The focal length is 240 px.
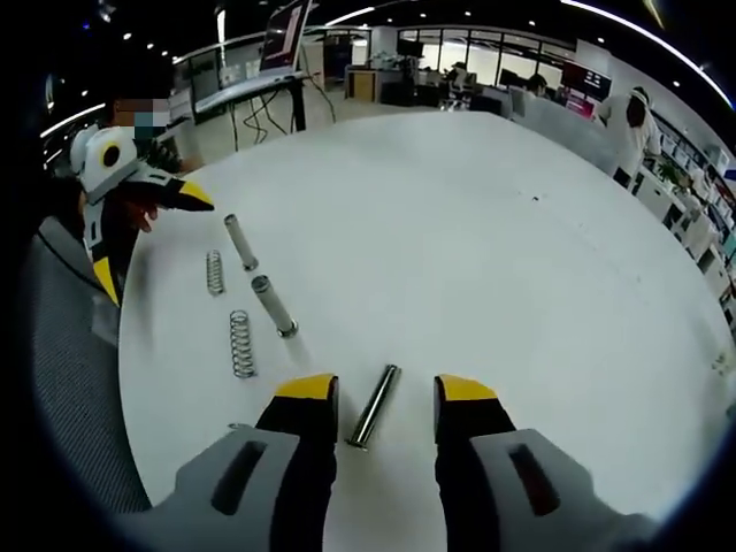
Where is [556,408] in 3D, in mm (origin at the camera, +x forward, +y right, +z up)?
(123, 133, -102)

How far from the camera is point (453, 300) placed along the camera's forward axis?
0.192 m

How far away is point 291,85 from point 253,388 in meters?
0.662

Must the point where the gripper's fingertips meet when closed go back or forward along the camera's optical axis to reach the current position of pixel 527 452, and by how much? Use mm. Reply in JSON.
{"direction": "back", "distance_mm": 80}

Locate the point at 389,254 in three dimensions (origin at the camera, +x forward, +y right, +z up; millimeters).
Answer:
(227, 11, 17)

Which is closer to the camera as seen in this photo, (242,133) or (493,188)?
(493,188)

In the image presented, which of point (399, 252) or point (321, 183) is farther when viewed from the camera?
point (321, 183)

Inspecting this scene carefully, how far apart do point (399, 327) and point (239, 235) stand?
0.156m

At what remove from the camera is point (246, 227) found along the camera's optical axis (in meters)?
0.259

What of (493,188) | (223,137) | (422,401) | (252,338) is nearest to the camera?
(422,401)

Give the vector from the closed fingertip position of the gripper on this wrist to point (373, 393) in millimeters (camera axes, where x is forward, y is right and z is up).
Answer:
(15, -6, -15)

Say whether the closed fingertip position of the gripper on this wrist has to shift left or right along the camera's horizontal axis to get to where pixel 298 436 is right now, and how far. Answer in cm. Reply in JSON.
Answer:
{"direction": "left", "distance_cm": 2.9}

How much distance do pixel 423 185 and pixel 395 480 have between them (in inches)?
12.98

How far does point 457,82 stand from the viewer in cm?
316.4

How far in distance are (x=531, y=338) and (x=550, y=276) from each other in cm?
8.8

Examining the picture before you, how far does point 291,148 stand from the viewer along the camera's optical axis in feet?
1.414

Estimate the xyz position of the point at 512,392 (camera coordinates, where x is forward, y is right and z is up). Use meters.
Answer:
(0.137, 0.095, -0.085)

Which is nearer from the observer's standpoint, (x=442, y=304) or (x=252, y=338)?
(x=252, y=338)

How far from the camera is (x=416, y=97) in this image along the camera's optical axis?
3.469 m

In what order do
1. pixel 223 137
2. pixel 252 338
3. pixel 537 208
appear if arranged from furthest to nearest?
pixel 223 137 → pixel 537 208 → pixel 252 338

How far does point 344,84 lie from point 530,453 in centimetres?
528.9

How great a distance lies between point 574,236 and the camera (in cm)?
26.1

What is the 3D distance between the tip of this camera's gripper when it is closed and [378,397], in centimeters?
1.9

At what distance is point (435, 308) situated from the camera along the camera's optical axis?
187mm

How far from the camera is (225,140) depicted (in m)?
2.257

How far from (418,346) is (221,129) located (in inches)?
163.59

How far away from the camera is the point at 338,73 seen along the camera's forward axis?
3741mm
